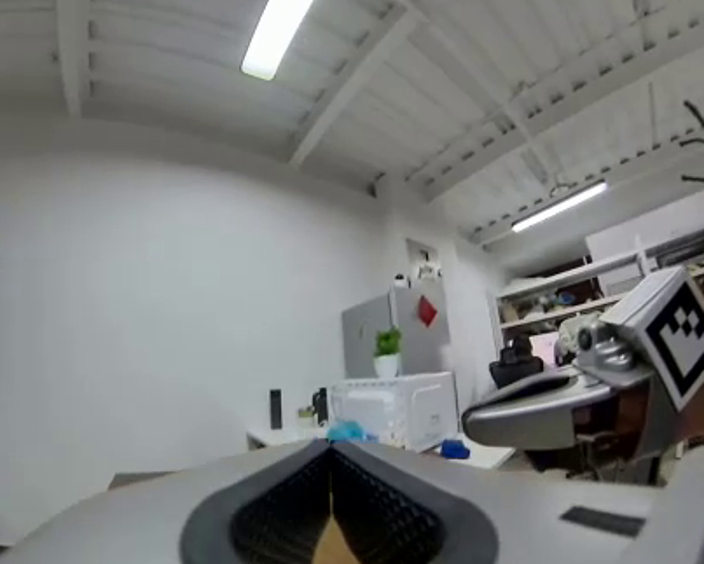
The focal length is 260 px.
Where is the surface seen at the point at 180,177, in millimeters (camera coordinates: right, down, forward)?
(-1052, -687, 1415)

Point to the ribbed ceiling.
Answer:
(93, 30)

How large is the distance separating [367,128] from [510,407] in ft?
7.39

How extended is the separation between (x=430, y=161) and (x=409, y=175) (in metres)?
0.26

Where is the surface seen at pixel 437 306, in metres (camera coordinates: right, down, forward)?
(0.566, 0.156, 1.714)

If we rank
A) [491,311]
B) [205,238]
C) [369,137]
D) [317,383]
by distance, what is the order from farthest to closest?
[491,311]
[369,137]
[317,383]
[205,238]

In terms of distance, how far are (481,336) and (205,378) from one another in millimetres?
3047

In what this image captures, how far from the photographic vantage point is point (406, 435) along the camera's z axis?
70.7cm

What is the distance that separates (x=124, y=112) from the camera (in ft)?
4.18

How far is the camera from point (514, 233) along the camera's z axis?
12.521 feet

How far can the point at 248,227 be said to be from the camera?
160.8 cm

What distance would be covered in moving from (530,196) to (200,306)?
369.5 centimetres

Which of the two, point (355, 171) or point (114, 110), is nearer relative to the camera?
point (114, 110)

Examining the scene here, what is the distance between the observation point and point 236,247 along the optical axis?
1516 millimetres

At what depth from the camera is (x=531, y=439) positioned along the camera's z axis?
137 mm

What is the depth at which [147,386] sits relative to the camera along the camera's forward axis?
0.98m

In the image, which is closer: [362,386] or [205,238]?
[362,386]

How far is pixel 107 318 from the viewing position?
3.147ft
